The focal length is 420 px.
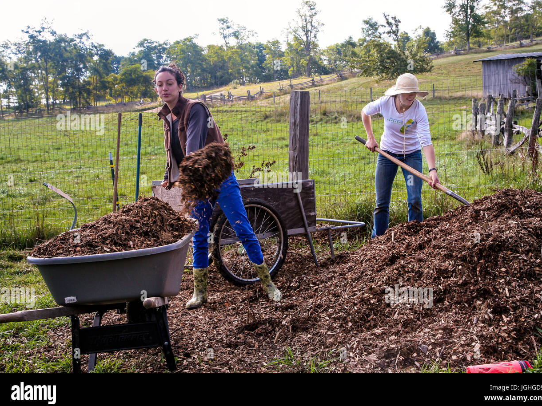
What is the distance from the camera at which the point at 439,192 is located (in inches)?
230

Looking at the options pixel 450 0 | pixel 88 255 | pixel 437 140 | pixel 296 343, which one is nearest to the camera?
pixel 88 255

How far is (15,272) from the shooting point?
5.21 metres

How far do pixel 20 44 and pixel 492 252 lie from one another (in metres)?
47.7

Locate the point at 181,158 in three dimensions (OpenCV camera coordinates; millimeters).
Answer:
(-767, -383, 3674)

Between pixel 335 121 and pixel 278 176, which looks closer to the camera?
pixel 278 176

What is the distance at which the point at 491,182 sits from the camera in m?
6.41

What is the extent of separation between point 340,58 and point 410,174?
209 ft

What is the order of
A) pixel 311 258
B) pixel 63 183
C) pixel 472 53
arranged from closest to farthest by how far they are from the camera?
1. pixel 311 258
2. pixel 63 183
3. pixel 472 53

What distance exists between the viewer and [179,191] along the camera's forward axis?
15.1 ft

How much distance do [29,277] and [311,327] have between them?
3.56m

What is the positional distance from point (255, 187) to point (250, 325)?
5.31 ft

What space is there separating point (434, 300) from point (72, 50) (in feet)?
155

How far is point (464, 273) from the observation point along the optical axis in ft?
10.5

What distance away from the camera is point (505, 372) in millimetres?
2381

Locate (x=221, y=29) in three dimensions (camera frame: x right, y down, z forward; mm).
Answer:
(-7216, -25184, 61480)

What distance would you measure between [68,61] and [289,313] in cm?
4497

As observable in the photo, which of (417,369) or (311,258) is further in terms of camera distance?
(311,258)

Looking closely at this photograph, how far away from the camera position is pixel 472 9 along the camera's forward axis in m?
62.7

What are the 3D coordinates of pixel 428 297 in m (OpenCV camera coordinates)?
(1.19, 0.72, 3.20)

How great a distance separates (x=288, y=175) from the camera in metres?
5.52

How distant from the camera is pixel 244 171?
982 cm

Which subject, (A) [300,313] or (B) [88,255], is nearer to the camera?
(B) [88,255]
